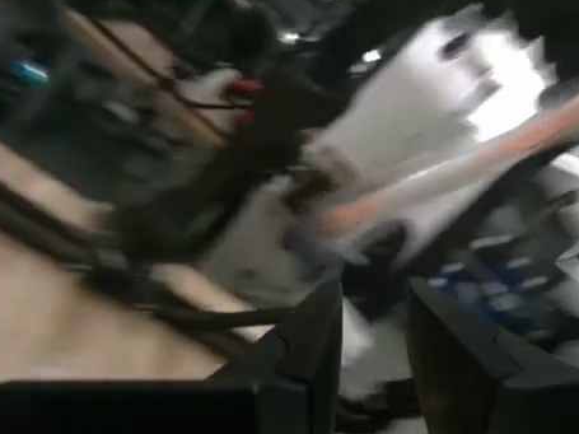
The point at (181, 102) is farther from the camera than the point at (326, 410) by 1.72 meters.
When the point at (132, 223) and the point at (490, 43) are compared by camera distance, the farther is the point at (490, 43).
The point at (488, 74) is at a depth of 4.61 meters.
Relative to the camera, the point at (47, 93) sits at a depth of 1.89 meters.
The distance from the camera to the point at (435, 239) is 0.68 meters.
